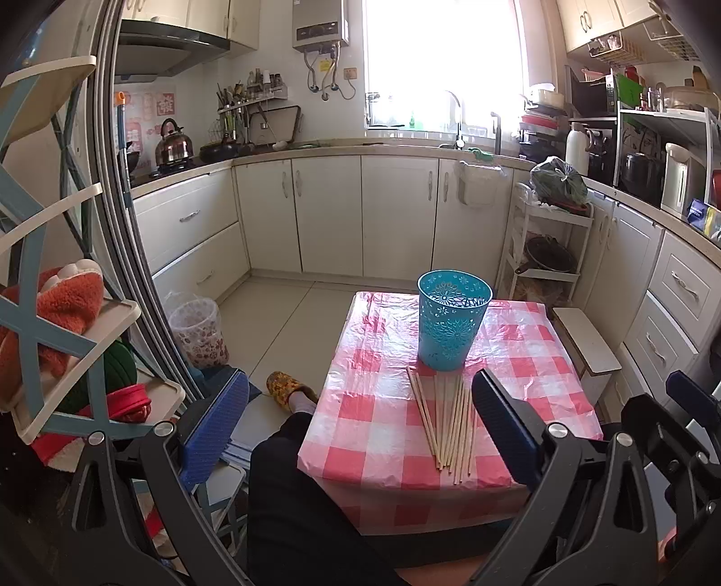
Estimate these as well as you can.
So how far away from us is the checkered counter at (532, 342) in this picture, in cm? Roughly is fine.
54cm
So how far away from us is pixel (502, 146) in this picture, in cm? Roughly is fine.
145cm
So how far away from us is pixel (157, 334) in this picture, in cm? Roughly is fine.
49cm
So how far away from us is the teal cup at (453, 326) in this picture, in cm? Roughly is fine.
44cm
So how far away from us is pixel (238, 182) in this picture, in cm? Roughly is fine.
141cm
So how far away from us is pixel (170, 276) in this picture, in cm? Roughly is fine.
104cm
